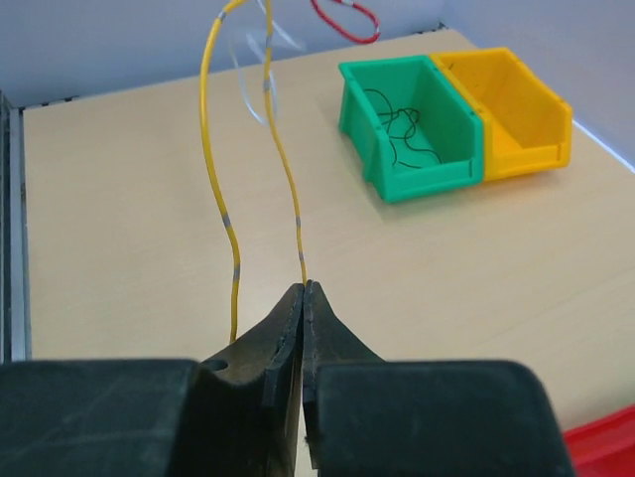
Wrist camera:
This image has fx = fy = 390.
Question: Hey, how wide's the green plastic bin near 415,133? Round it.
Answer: I'd estimate 6 in.

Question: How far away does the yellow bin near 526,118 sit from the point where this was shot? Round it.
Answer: 20 in, roughly.

